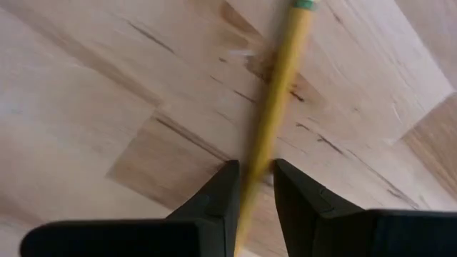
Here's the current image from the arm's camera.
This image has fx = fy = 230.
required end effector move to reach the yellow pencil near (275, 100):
right 1 cm, then up 3 cm, then back 0 cm
